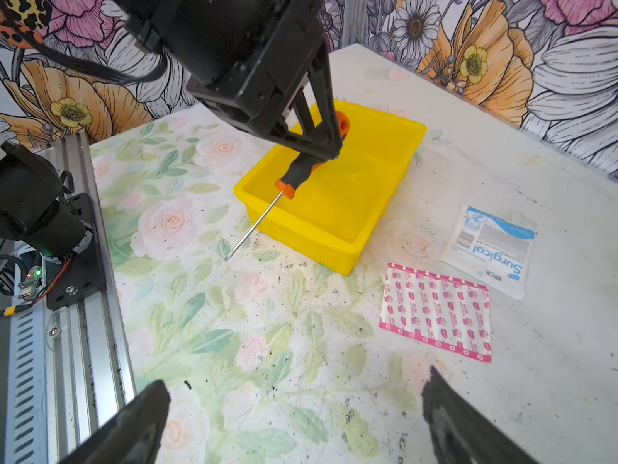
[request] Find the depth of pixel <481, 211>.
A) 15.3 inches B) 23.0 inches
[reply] A) 15.3 inches
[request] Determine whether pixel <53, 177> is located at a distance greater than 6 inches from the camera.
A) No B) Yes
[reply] B) Yes
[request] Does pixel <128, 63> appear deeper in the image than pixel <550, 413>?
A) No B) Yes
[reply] B) Yes
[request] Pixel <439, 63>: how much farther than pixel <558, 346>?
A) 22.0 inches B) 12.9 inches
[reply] B) 12.9 inches
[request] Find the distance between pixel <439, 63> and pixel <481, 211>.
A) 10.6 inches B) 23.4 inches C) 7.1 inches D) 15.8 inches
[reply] D) 15.8 inches
